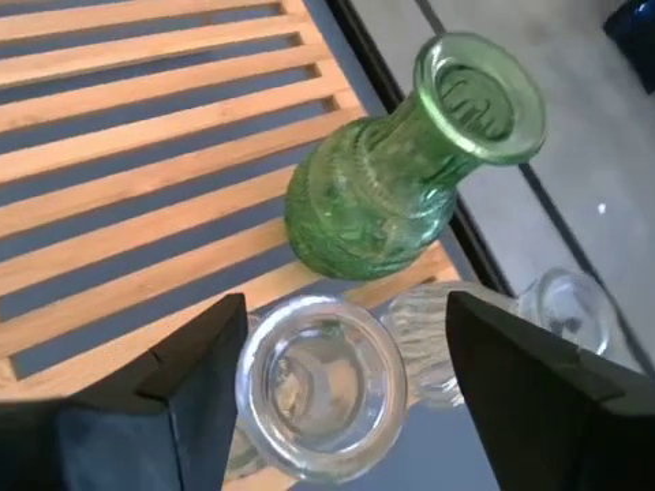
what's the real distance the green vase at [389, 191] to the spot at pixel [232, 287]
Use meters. Approx. 0.103 m.
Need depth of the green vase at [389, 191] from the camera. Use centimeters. Approx. 17.8 cm.
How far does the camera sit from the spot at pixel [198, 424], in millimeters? Approx. 71 mm.
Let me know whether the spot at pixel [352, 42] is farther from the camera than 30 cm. Yep.
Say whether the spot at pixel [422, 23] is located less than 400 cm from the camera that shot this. Yep.
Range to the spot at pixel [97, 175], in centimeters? Approx. 22.6 cm.
